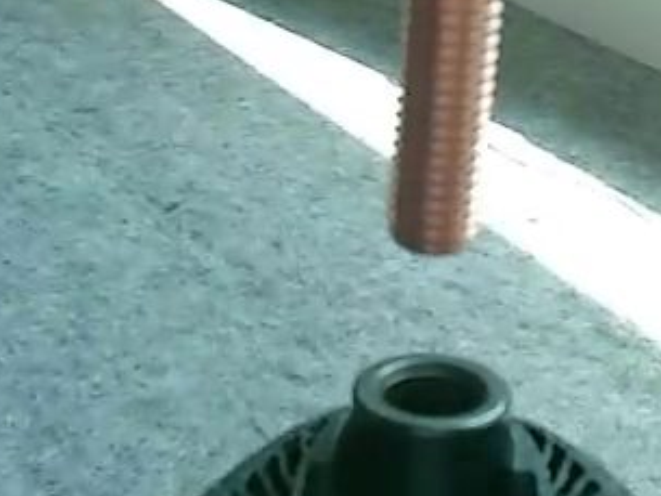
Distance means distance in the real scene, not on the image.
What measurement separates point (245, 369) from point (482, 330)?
0.081 m

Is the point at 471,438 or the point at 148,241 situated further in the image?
the point at 148,241

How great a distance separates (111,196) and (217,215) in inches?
1.64

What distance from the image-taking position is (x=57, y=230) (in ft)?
1.224

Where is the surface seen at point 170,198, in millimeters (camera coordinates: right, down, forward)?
(-61, -19, 393)

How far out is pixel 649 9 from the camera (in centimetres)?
52.4

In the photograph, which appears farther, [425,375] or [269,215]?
[269,215]

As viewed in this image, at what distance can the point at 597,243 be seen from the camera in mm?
382

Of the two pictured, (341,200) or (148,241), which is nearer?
(148,241)

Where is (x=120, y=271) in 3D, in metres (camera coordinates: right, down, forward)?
(-0.072, 0.008, 0.354)

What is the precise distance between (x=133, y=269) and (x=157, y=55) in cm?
17.8

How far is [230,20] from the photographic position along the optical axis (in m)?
0.542

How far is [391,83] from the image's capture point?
492 mm

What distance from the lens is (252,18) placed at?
546 millimetres

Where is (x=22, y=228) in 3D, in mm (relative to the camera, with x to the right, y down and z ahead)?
(-109, -7, 374)

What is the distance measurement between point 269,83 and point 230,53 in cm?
3.8

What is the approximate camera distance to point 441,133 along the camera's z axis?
0.094m

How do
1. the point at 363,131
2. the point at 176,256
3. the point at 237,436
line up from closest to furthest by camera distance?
the point at 237,436 < the point at 176,256 < the point at 363,131

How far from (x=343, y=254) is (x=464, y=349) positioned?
0.217 ft

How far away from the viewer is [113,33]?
518 millimetres

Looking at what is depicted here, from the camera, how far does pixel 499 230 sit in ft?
1.266

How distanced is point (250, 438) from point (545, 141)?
0.748 ft

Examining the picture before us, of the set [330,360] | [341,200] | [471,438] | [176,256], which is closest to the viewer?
[471,438]
